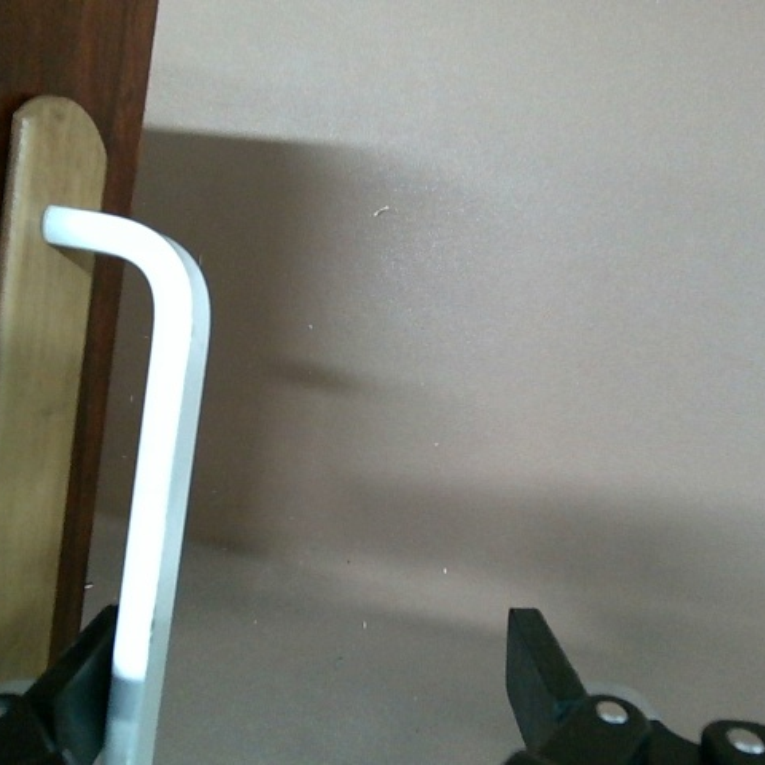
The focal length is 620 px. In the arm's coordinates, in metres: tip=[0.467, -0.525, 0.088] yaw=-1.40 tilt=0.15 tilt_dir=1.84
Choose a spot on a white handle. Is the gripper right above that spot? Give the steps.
White handle: at (176, 279)
Spot straight below the gripper: (377, 512)
Error right in the image ≈ -0.015 m
Error up in the image ≈ 0.087 m
Image right, in the arm's axes = (cos(yaw), sin(yaw)) = (cos(-1.40), sin(-1.40)) = (0.170, -0.985)
Image up, in the arm's axes = (-sin(yaw), cos(yaw)) = (0.985, 0.170)
Move = error right × image right + error up × image up = -0.015 × (0.170, -0.985) + 0.087 × (0.985, 0.170) = (0.083, 0.030) m
New position = tip + move = (0.467, -0.525) + (0.083, 0.030) = (0.550, -0.495) m
Distance to move = √(0.083² + 0.030²) = 0.088 m
Lined up (within 0.02 m)? 0.088 ≥ 0.02, so no
